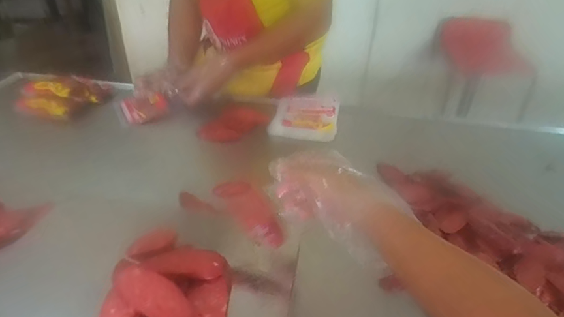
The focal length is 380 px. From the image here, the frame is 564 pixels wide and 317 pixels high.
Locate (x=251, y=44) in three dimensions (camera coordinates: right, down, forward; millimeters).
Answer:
(-85, -322, 1056)

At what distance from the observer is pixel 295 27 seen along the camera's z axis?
1.013 meters

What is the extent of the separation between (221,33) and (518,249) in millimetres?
880

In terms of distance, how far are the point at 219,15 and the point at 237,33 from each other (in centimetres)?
6.8

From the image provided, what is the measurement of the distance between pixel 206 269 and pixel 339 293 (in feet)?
0.640

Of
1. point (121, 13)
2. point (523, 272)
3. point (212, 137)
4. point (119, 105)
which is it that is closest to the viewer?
point (523, 272)

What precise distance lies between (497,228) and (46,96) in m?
1.074

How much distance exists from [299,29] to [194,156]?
452 mm

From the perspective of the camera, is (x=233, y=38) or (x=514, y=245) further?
(x=233, y=38)

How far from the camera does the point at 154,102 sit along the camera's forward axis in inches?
39.97

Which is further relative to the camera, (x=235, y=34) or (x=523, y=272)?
(x=235, y=34)

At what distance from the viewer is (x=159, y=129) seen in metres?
0.926

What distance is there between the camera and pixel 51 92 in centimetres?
98.6

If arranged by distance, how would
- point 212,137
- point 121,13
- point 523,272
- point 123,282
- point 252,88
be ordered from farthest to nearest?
point 121,13 → point 252,88 → point 212,137 → point 523,272 → point 123,282

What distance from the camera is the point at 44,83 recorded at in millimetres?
1002

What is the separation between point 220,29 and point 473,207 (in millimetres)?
789

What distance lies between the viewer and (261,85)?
45.38 inches

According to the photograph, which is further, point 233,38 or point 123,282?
point 233,38

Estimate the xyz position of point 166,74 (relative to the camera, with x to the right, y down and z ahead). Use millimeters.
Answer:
(-330, -239, 1069)

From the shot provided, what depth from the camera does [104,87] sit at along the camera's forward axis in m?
1.112

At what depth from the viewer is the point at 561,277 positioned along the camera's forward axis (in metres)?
0.527

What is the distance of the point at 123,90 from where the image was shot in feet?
3.699

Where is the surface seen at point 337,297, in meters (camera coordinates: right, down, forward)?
(0.076, 0.189, 0.510)
